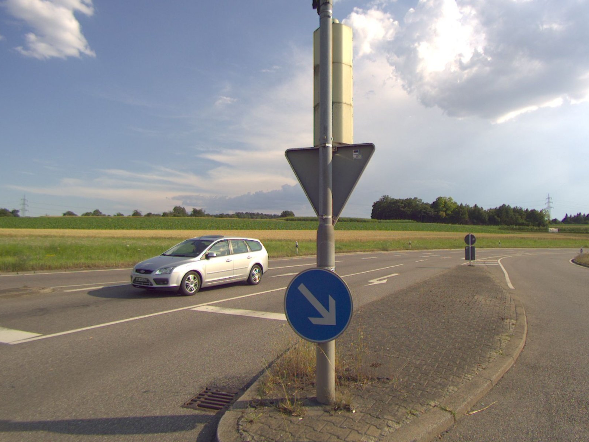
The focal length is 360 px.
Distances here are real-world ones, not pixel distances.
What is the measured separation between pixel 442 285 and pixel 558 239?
67.9 meters

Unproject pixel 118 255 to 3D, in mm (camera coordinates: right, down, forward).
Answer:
(-8579, 1607, 17988)

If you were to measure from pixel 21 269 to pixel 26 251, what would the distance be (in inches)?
123

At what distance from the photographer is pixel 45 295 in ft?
28.9

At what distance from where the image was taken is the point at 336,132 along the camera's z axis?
3.31m

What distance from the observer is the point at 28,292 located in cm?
901

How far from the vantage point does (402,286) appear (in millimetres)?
10186

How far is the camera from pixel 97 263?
1596cm

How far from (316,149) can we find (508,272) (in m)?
15.6

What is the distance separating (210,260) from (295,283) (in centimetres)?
298

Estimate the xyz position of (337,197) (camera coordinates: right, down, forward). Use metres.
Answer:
(0.39, -0.20, 3.23)

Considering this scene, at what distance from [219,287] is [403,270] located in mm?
9134

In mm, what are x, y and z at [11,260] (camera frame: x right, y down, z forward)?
(-10894, 1472, 14333)

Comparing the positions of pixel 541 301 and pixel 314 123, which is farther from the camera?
pixel 541 301

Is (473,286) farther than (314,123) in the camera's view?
Yes

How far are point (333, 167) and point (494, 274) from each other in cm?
1335

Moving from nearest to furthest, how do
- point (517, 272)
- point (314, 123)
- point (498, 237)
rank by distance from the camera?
1. point (314, 123)
2. point (517, 272)
3. point (498, 237)

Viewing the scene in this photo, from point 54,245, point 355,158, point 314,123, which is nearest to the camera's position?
point 355,158

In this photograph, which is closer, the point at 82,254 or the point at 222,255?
the point at 222,255

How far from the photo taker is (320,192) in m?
3.24

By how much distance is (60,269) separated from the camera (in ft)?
48.3

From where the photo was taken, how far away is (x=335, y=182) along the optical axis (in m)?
3.24

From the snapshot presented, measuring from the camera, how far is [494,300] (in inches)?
316
